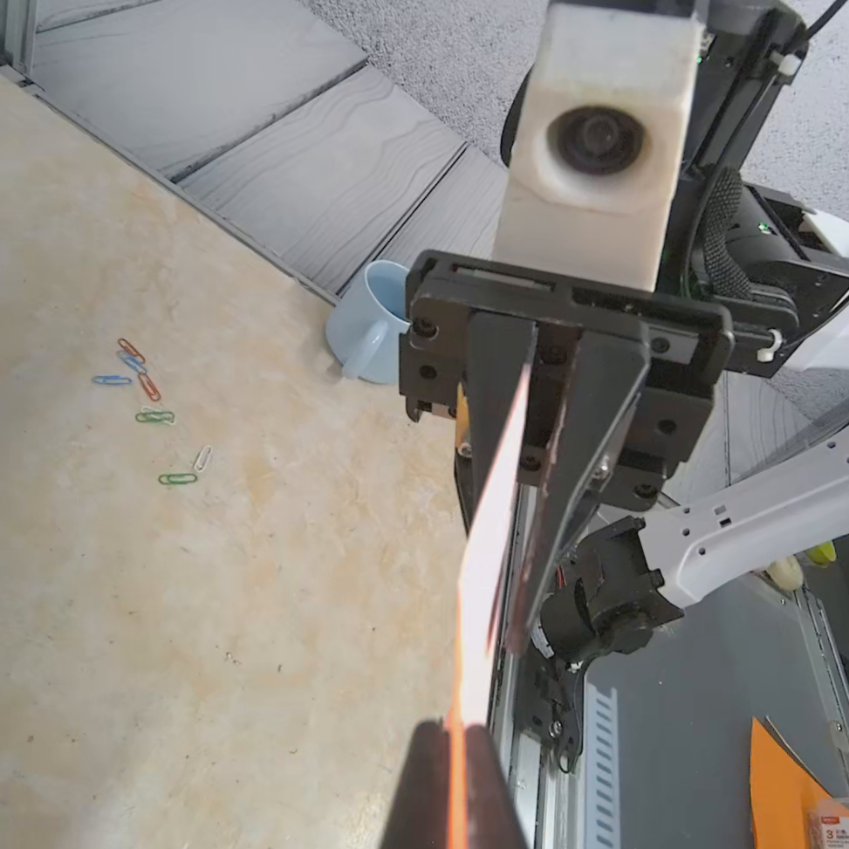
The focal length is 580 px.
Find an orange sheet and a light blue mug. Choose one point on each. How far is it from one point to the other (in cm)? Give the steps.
Orange sheet: at (789, 791), depth ≈ 64.0 cm
Light blue mug: at (364, 326), depth ≈ 59.2 cm
Difference across the image ≈ 65.5 cm
Depth difference = 64.0 - 59.2 = 4.8 cm
Straight-line distance = √(difference across the image² + depth difference²) = √(65.5² + 4.8²) = 65.7 cm
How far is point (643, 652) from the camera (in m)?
0.641
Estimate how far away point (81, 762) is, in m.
0.325
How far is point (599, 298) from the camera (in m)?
0.178
